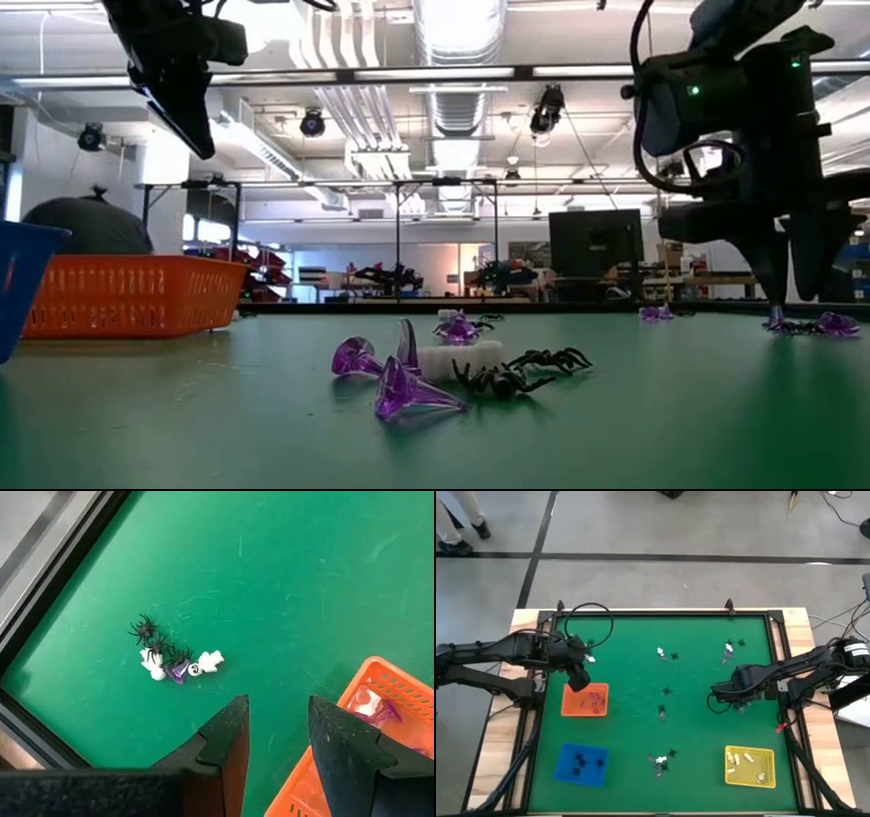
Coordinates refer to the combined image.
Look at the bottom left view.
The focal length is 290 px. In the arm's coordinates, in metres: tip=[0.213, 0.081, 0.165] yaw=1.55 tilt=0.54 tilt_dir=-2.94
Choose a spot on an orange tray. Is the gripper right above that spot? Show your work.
Orange tray: at (431, 731)
Spot straight below the gripper: (288, 708)
Offset right in the image ≈ 0.124 m
Offset up in the image ≈ -0.020 m
Image right, in the arm's axes = (cos(yaw), sin(yaw)) = (cos(1.55), sin(1.55)) = (0.021, 1.000)
Image up, in the arm's axes = (-sin(yaw), cos(yaw)) = (-1.000, 0.021)
Move = offset right · image right + offset up · image up = 0.124 · (0.021, 1.000) + (-0.020) · (-1.000, 0.021) = (0.023, 0.124) m
New position = tip + move = (0.213, 0.081) + (0.023, 0.124) = (0.236, 0.205) m
Distance to move = √(0.023² + 0.124²) = 0.126 m
Lined up (within 0.02 m)? 0.126 ≥ 0.02, so no
